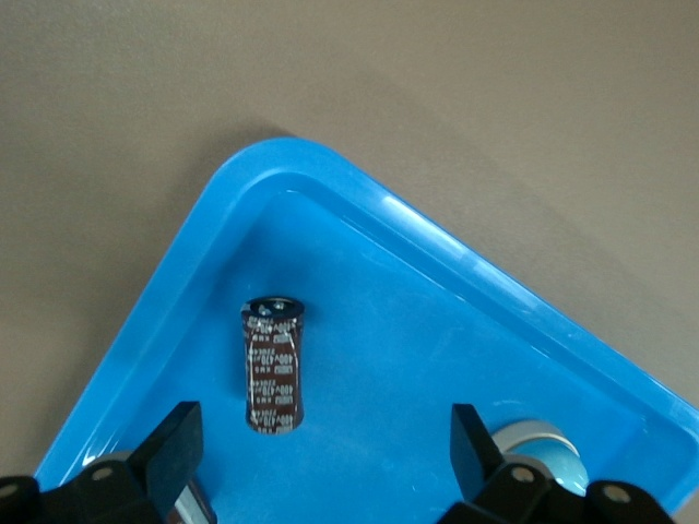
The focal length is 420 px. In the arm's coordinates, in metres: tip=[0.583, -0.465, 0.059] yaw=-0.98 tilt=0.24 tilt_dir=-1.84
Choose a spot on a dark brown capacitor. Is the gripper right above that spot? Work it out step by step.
Dark brown capacitor: pixel (272, 366)
Going straight down, the gripper lands at: (314, 352)
Offset right in the picture: about -0.021 m
Offset up in the picture: about 0.008 m (measured in the arm's xy plane; from this camera angle, the point appears below the landing spot)
Picture right, in the arm's axes = (cos(yaw), sin(yaw)) = (cos(-0.98), sin(-0.98)) = (0.557, -0.830)
Picture up, in the arm's axes = (-sin(yaw), cos(yaw)) = (0.830, 0.557)
Move = offset right * picture right + offset up * picture up = -0.021 * (0.557, -0.830) + 0.008 * (0.830, 0.557) = (-0.005, 0.022) m
New position = tip + move = (0.583, -0.465) + (-0.005, 0.022) = (0.578, -0.443) m
Length of the move = sqrt((-0.005)^2 + 0.022^2) = 0.023 m
Lined up (within 0.02 m)? 0.023 >= 0.02, so no
